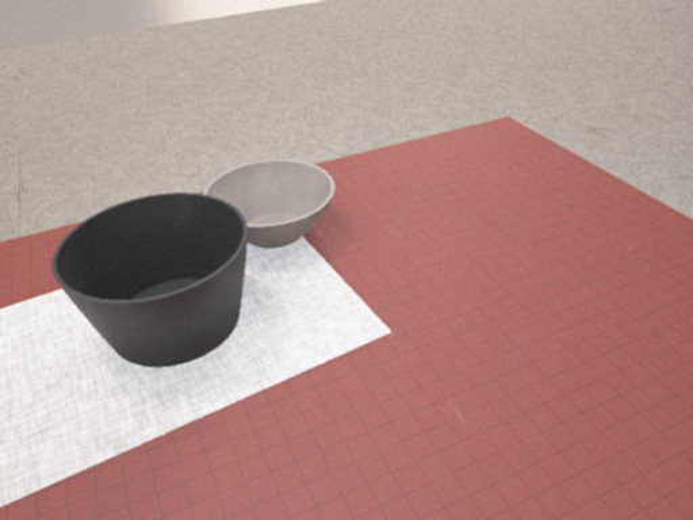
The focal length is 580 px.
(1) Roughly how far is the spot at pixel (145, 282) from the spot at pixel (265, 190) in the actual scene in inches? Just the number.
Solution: 7.8
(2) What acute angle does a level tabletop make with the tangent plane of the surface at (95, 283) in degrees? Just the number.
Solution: 77
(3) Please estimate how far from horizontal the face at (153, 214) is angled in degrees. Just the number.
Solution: 79
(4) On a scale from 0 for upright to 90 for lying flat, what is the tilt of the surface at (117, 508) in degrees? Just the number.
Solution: 90
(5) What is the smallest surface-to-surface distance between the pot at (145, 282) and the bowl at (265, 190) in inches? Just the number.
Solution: 0.9
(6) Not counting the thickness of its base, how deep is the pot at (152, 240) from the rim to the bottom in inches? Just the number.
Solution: 3.7
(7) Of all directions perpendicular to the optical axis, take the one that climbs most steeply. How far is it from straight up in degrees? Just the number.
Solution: 37
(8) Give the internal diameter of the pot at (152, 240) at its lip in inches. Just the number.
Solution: 6.5
